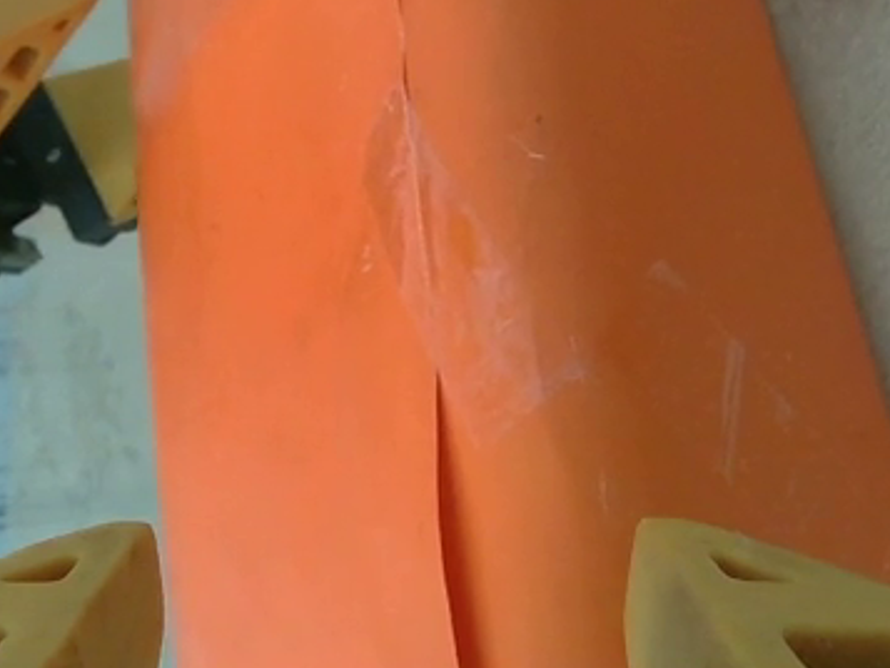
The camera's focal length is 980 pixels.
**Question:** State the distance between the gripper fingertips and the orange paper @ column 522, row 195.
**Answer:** approximately 6.4 centimetres

